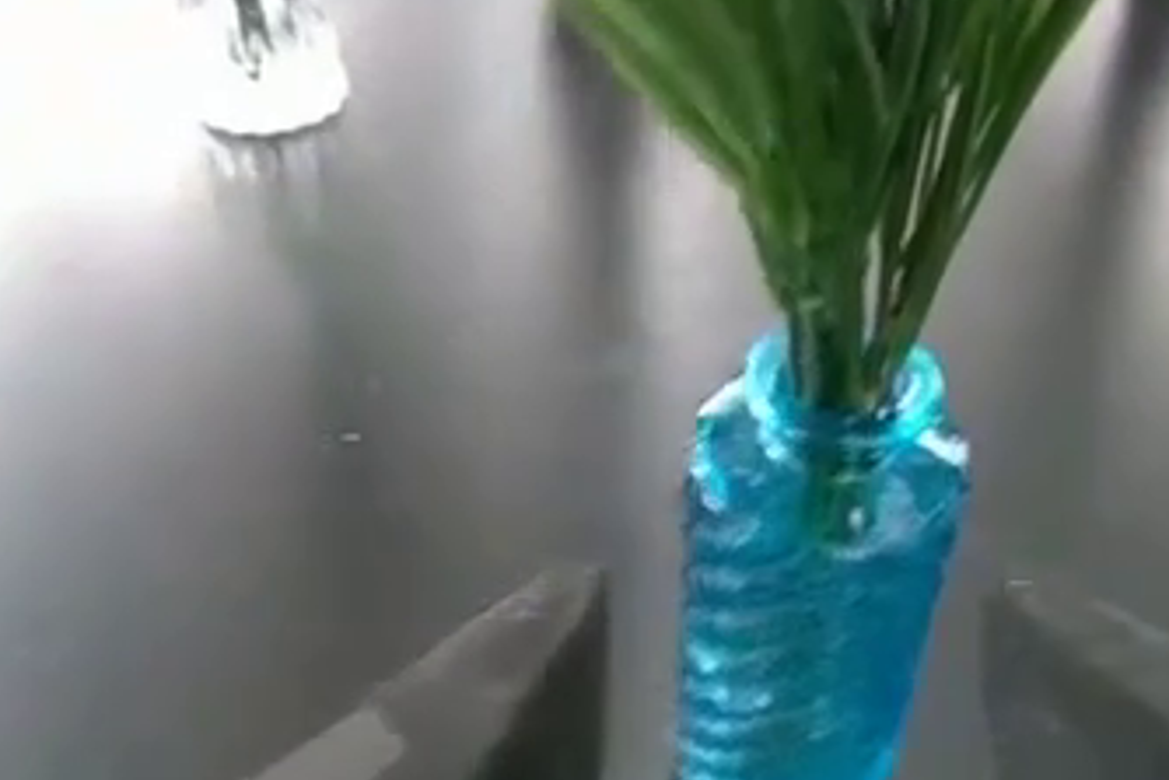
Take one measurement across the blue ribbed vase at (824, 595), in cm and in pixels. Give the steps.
True size: about 4.8 cm
Opposite edges: (683, 578), (933, 609)
Apparent size = sqrt((933 - 683)^2 + (609 - 578)^2) = 252 px
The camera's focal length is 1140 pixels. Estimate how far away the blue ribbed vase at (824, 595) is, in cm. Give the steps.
Depth = focal length * true size / apparent size = 1140 * 4.8 / 252 = 21.7 cm
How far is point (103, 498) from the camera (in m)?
0.352
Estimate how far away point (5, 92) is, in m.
0.526
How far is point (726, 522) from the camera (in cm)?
20.3
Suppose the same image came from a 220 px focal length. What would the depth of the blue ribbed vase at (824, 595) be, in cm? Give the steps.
Depth = focal length * true size / apparent size = 220 * 4.8 / 252 = 4.2 cm
